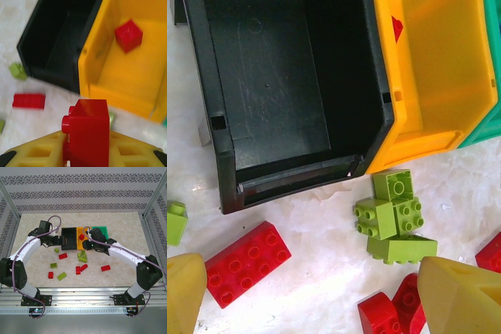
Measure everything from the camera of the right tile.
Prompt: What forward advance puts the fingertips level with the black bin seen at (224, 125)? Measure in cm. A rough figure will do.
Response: 7 cm from the fingertips.

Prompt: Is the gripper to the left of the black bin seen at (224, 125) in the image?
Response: no

